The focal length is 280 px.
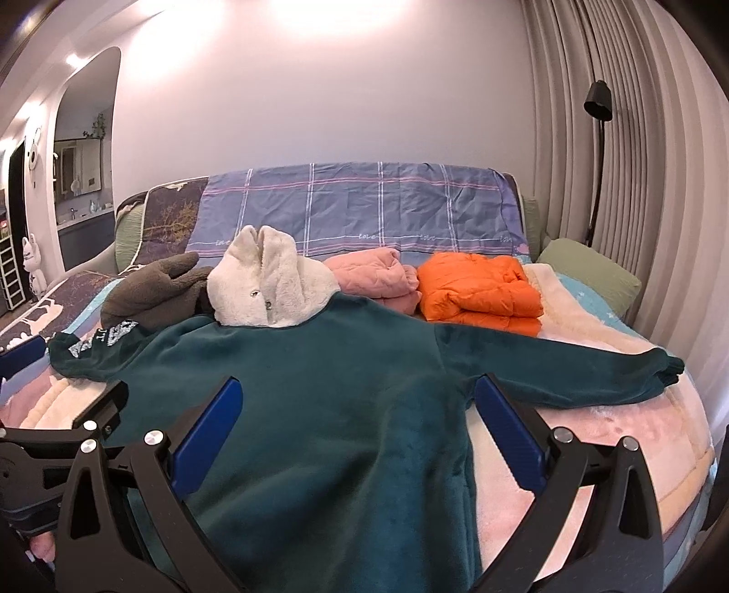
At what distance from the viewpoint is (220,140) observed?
3.953 ft

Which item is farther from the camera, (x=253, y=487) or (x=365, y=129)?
(x=365, y=129)

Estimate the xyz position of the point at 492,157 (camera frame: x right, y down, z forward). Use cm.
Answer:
(72.7, -75.9, 128.9)

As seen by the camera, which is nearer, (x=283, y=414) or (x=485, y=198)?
(x=283, y=414)

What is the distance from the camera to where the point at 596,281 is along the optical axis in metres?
0.737

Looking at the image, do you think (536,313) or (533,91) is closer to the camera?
(536,313)

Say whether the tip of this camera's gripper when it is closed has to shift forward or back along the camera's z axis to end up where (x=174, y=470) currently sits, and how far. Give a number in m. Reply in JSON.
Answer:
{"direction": "back", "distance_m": 0.074}

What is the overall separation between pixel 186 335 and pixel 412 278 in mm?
416

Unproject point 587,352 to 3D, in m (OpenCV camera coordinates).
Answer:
(0.343, 0.087, 0.313)

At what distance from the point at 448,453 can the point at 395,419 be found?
0.209 feet

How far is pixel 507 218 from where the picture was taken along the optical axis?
1.118m

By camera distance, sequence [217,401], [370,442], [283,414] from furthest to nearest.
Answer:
[283,414], [370,442], [217,401]

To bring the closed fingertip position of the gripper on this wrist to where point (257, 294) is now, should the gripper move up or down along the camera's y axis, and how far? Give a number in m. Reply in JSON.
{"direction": "up", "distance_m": 0.038}

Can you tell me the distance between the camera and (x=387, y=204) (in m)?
1.142

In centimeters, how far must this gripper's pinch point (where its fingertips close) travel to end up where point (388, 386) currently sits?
20.3

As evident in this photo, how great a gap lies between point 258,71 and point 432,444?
1713mm

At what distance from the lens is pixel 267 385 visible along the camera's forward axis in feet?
1.069

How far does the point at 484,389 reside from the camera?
101 mm

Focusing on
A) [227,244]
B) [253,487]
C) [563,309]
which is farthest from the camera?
[227,244]

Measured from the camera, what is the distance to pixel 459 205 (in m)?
1.139

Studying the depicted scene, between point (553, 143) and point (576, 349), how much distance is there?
1382 mm

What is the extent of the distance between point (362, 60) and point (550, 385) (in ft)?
5.191

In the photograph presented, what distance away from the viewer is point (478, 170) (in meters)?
1.171

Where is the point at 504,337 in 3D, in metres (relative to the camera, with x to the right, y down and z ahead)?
(0.219, 0.064, 0.384)

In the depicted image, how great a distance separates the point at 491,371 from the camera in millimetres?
332

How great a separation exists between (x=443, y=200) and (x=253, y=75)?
1.226 meters

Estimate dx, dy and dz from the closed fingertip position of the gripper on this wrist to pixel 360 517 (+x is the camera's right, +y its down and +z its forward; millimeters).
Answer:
(-1, 128, 31)
